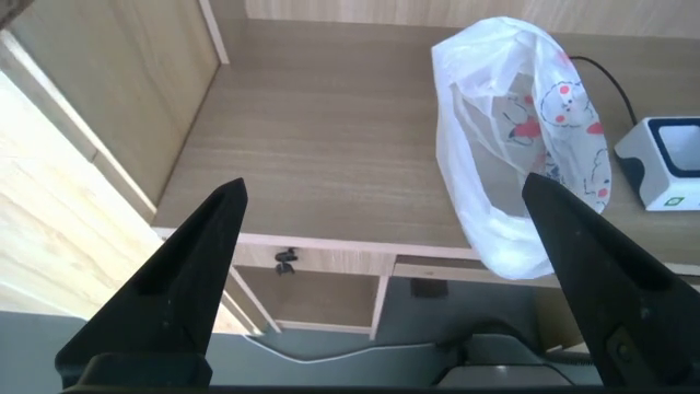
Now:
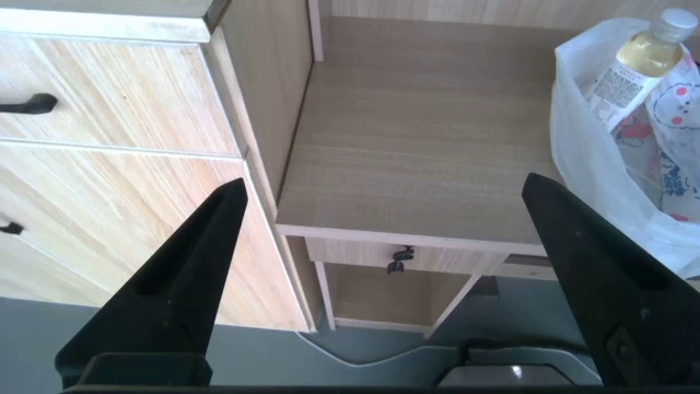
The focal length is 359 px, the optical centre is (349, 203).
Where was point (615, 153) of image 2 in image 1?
[468, 151]
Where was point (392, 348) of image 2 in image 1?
[338, 350]
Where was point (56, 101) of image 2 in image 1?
out of view
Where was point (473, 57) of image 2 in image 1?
[380, 58]
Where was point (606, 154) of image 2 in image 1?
[460, 152]
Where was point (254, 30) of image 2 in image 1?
[85, 33]
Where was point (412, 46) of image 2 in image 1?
[322, 48]
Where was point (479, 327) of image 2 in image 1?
[426, 328]
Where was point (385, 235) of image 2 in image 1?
[258, 236]
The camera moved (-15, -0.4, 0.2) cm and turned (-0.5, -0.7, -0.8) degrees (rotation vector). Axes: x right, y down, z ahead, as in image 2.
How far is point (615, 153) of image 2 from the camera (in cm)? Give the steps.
Match in image 1: (468, 151)
Lens distortion: small
With the camera's turn undone = (468, 151) rotated by (0.5, 0.7, 0.8) degrees = (474, 149)
Shift in x = 474 - 615 = -141 px
Pixels from centre = 474 - 349 = 125 px
Depth = (focal length * move right - pixels from centre * move ahead) / shift = (359 * (-15) - 125 * 0.2) / (-141) = (-5385 - 25) / (-141) = -5410 / (-141) = 38.4 cm
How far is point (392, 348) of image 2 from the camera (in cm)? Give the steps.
Match in image 1: (338, 350)
Lens distortion: small
With the camera's turn undone = (338, 350) rotated by (0.5, 0.7, 0.8) degrees = (340, 346)
Shift in x = 340 - 392 = -52 px
Pixels from centre = 340 - 349 = -9 px
Depth = (focal length * move right - pixels from centre * move ahead) / shift = (359 * (-15) - (-9) * 0.2) / (-52) = (-5385 - (-1.8)) / (-52) = -5383.2 / (-52) = 103.5 cm
